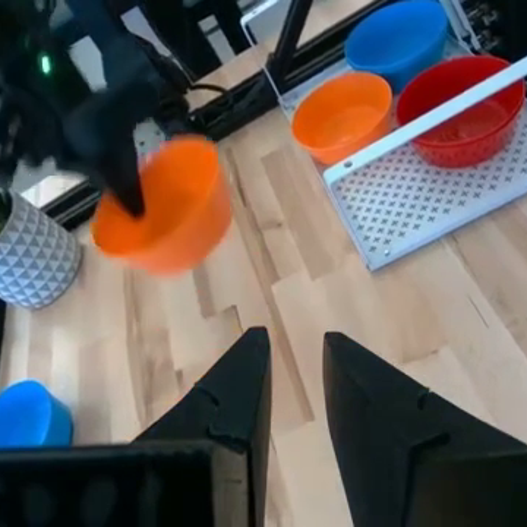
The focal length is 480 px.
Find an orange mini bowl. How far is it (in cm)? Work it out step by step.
Pixel: (163, 242)
Endpoints: (118, 257), (221, 170)
Size in the image = sqrt((221 - 118)^2 + (257 - 170)^2) = 135 px
True size ≈ 11.0 cm
Distance from the camera = focal length * true size / size in the image = 480 * 11.0 / 135 = 39.1 cm
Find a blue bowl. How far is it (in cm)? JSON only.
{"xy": [24, 422], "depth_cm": 55.9}
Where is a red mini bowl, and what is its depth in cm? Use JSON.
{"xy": [450, 154], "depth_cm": 45.3}
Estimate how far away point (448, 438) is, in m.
0.06
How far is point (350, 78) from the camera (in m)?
0.56
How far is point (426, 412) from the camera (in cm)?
6.8
